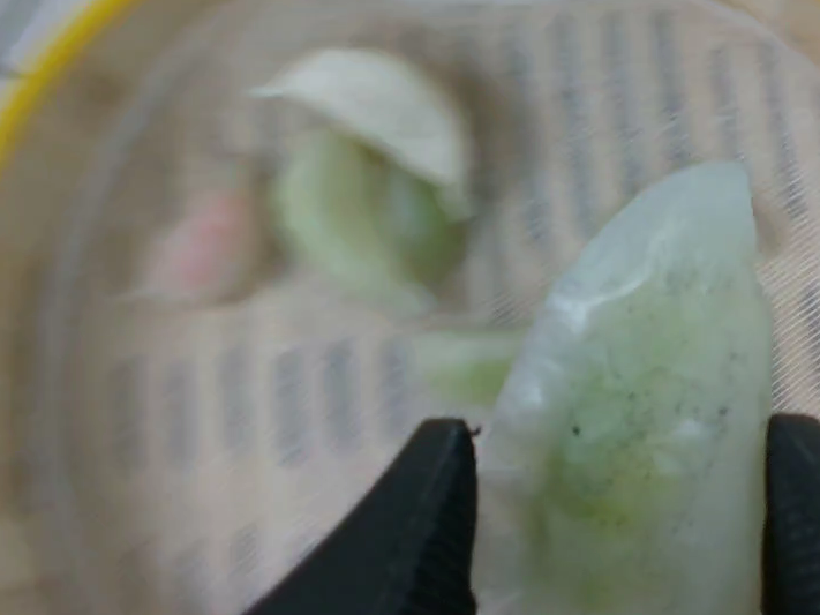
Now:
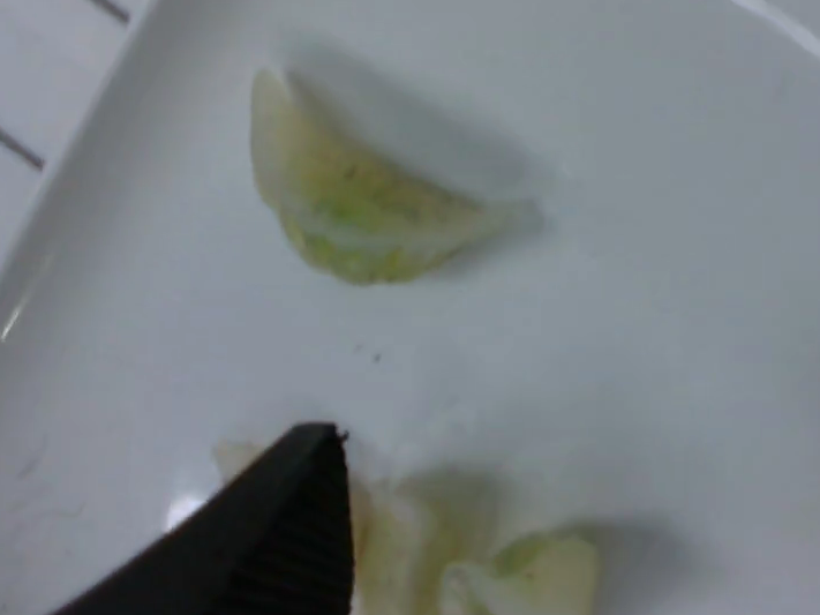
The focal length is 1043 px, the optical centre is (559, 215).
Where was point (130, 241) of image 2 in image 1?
out of view
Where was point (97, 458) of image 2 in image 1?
out of view
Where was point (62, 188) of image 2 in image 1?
out of view
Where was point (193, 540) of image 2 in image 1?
on the gripper
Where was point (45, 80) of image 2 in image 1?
out of view
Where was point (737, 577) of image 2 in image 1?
out of view
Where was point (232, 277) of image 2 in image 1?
out of view
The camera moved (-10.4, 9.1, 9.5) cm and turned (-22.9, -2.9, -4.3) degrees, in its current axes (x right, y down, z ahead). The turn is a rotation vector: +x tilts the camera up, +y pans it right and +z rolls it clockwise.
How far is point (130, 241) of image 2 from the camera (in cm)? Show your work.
Match in image 1: out of view, so can't triangulate
Depth by eye ≈ 24.2 cm
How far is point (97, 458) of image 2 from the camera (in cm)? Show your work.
Match in image 1: out of view, so can't triangulate
Depth by eye ≈ 25.7 cm
